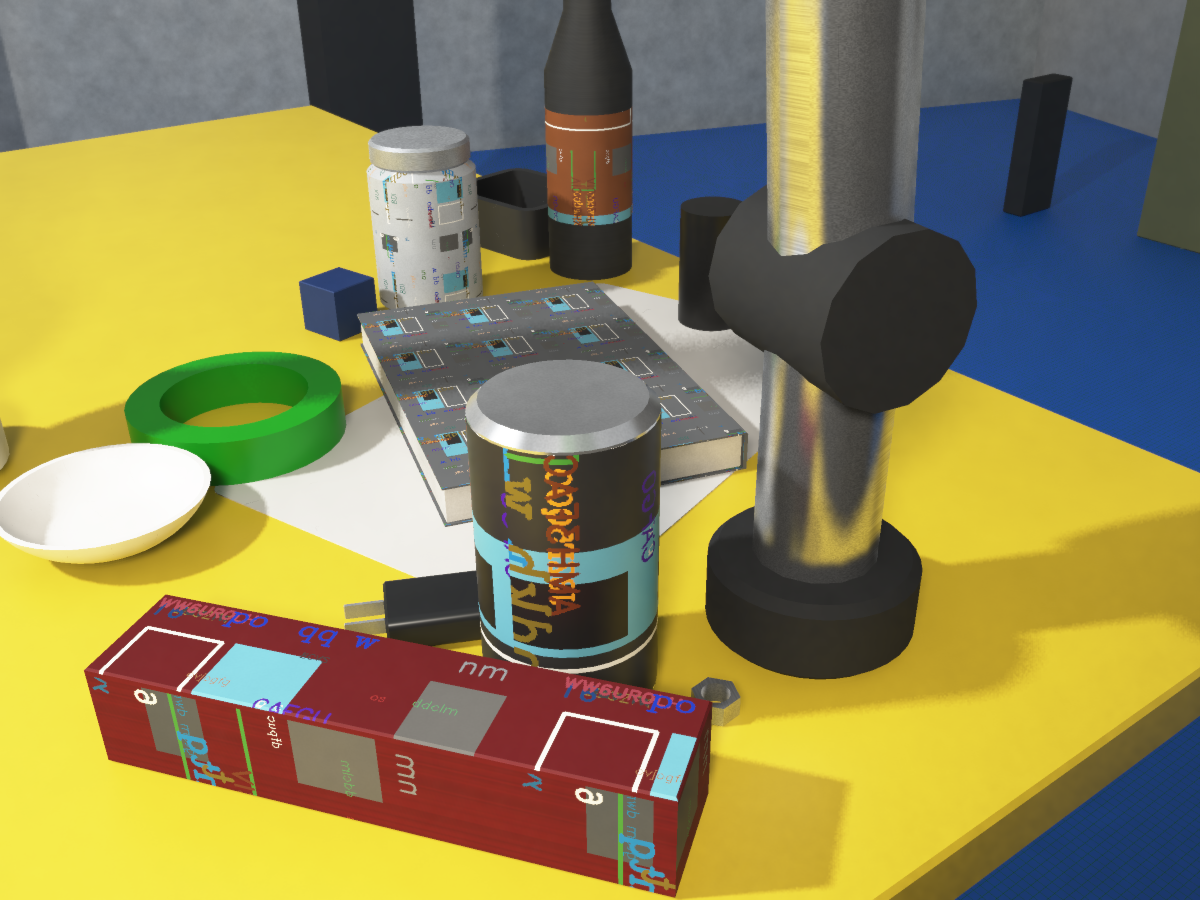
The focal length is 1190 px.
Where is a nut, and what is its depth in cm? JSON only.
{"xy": [721, 695], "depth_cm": 44.4}
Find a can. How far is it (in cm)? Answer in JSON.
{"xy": [567, 518], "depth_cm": 38.3}
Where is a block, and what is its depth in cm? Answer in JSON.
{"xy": [337, 302], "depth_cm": 73.6}
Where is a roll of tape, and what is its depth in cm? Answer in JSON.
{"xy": [243, 385], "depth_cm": 66.5}
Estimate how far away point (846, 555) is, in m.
0.45
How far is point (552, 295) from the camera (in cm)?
75.6
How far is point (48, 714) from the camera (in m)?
0.44
